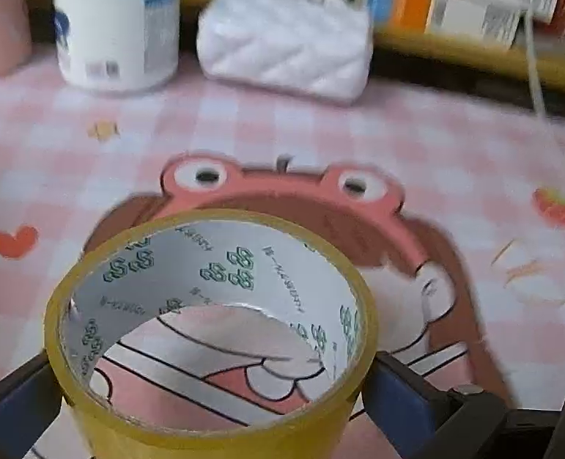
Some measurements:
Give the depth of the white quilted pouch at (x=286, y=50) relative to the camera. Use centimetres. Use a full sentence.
Seen from the camera, the white quilted pouch at (x=286, y=50) lies at a depth of 36.6 cm.
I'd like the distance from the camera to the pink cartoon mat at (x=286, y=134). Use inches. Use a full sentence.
From where the picture was taken, the pink cartoon mat at (x=286, y=134) is about 14.2 in away.
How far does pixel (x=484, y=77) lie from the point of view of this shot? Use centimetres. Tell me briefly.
Measured from the camera, pixel (x=484, y=77) is 46.7 cm away.
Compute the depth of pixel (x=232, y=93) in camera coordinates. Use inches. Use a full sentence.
From the viewpoint of this photo, pixel (x=232, y=93) is 15.4 in away.
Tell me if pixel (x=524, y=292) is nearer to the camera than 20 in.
yes
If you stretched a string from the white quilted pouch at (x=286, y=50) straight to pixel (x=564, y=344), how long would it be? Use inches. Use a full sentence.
The segment joining the white quilted pouch at (x=286, y=50) and pixel (x=564, y=344) has a length of 10.1 in.
